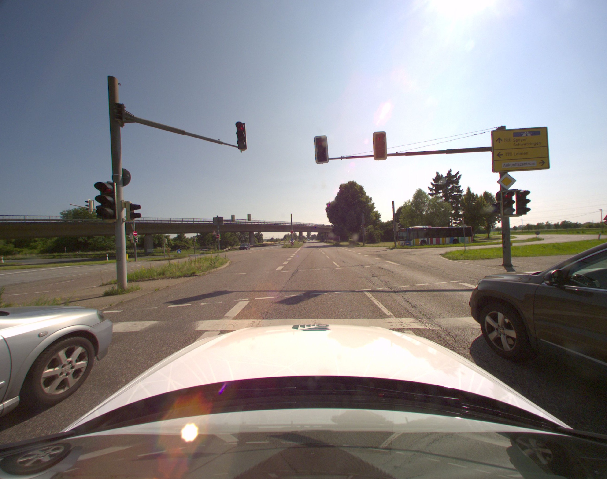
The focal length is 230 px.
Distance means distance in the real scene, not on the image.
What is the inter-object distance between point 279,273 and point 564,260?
9023 mm

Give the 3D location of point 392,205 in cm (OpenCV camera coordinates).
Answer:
(1148, -435, 3076)

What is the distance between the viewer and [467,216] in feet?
165

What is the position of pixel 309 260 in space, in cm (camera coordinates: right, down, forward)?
(16, 161, 1691)

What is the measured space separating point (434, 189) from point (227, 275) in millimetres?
64698

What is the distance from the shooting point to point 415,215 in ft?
149

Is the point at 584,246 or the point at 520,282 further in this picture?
the point at 520,282

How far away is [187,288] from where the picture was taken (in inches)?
298

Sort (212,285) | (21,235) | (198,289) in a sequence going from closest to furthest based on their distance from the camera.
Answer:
(198,289) → (212,285) → (21,235)

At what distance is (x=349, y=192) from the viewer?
168 ft

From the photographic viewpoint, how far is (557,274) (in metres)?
2.31

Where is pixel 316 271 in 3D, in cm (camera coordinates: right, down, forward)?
(41, 158, 1088)

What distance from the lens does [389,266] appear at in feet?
38.9

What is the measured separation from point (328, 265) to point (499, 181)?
372 inches

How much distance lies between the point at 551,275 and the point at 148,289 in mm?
9315

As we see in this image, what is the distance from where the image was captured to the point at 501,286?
2.86 meters

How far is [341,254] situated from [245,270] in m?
12.1

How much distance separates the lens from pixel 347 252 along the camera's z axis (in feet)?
82.5

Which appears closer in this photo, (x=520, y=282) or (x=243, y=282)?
(x=520, y=282)

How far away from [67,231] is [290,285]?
53097mm

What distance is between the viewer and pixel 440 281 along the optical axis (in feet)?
25.5

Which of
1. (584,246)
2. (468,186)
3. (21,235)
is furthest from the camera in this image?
(468,186)

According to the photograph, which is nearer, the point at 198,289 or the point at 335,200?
the point at 198,289
